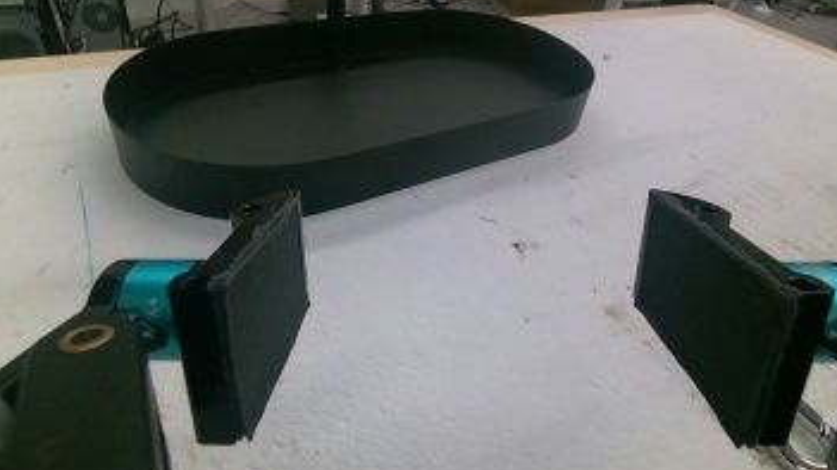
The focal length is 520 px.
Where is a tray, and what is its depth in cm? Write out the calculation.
Pixel: (346, 101)
Opposite edges: (116, 136), (590, 89)
Span in pixels = √((590 - 116)² + (136 - 89)²) = 476 px
Physical span ≈ 27.5 cm
Depth = focal length · physical span / span in pixels = 520 · 27.5 / 476 = 30.0 cm
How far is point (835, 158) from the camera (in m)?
0.354
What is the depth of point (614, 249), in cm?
24.9
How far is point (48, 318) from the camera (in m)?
0.185
